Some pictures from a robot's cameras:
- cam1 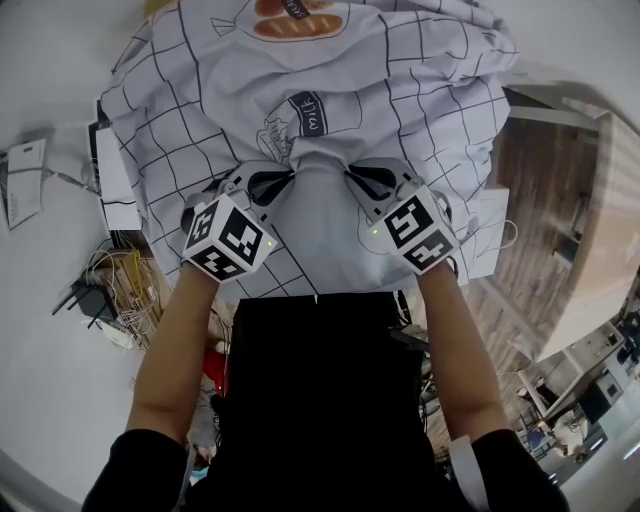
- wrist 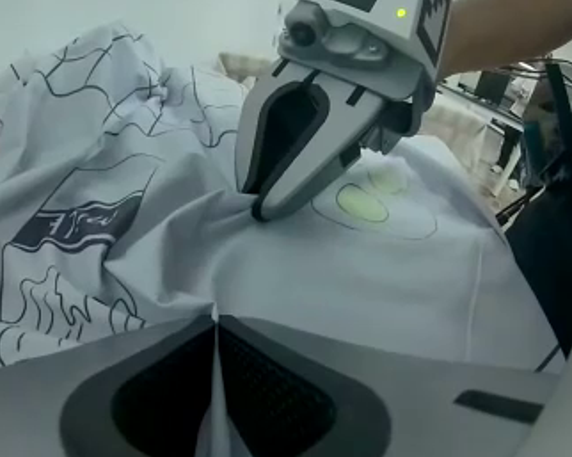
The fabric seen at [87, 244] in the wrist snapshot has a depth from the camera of 4.9 in.
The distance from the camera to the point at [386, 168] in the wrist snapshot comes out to 12.1 in.
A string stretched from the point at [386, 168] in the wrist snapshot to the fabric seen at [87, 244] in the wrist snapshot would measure 11.9 in.
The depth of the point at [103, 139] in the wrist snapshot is 7.5 in.
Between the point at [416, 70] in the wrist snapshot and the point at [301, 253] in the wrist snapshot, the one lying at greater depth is the point at [301, 253] in the wrist snapshot.
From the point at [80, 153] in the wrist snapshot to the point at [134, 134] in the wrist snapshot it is 2.2 in.
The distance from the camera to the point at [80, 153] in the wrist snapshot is 6.8 in.
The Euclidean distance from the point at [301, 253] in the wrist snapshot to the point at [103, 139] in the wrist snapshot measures 7.6 in.
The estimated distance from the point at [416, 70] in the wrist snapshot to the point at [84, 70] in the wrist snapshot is 11.5 in.
